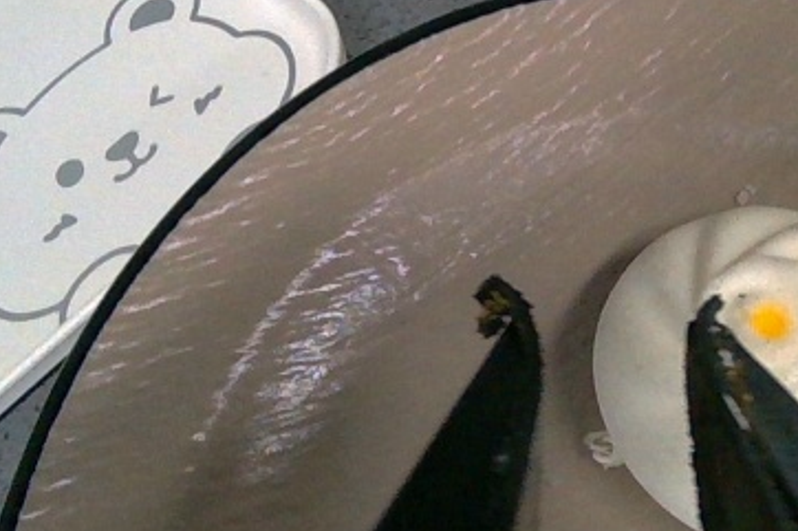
<question>Gripper needs to go left or right to reach the grey-brown plate at x=259, y=382?
A) left B) right</question>
<answer>A) left</answer>
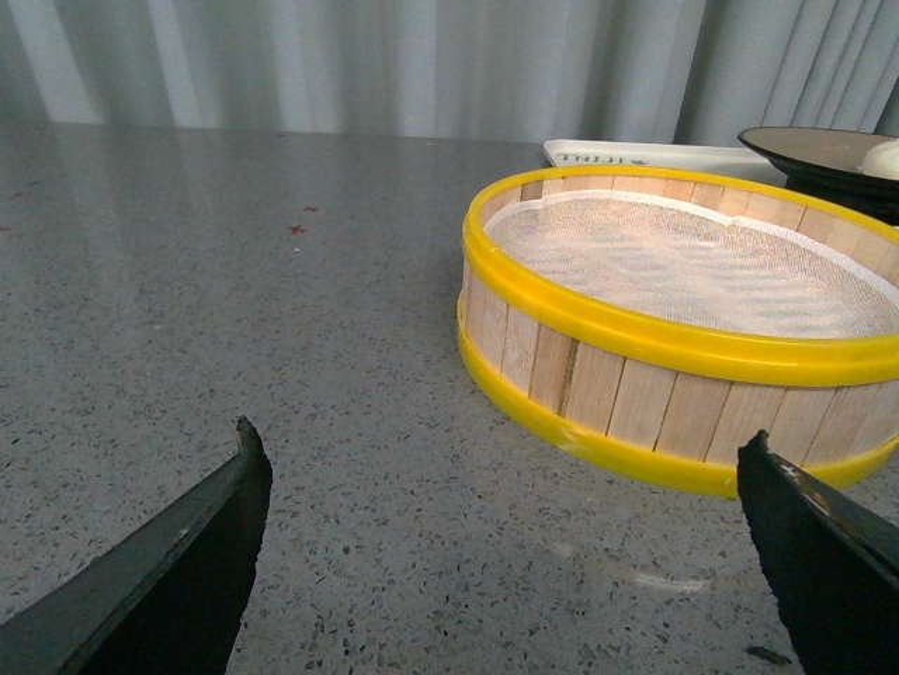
<question>Gripper needs to go left or right to reach the yellow-rimmed steamer basket at x=651, y=397?
A) left B) right</question>
<answer>B) right</answer>
